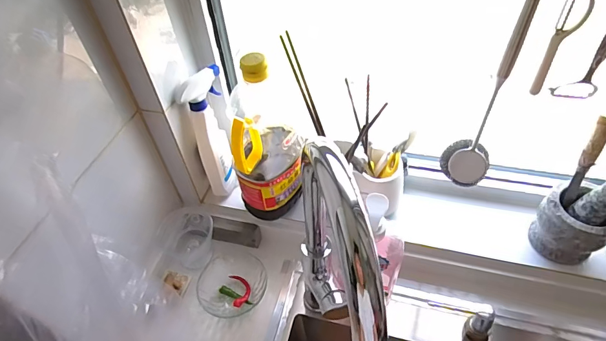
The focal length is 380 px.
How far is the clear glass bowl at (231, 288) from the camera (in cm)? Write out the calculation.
Opposite edges: (196, 283), (267, 283)
True span ≈ 12.6 cm
Apparent span = 267 - 196 = 71 px
Depth = focal length * true span / apparent span = 380 * 12.6 / 71 = 67.4 cm
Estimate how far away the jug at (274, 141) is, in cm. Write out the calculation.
Opposite edges: (261, 53), (266, 220)
True span ≈ 27.4 cm
Apparent span = sqrt((266 - 261)^2 + (220 - 53)^2) = 167 px
Depth = focal length * true span / apparent span = 380 * 27.4 / 167 = 62.3 cm
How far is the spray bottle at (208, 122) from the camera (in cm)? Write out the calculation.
Opposite edges: (200, 69), (221, 196)
True span ≈ 23.3 cm
Apparent span = sqrt((221 - 200)^2 + (196 - 69)^2) = 129 px
Depth = focal length * true span / apparent span = 380 * 23.3 / 129 = 68.6 cm
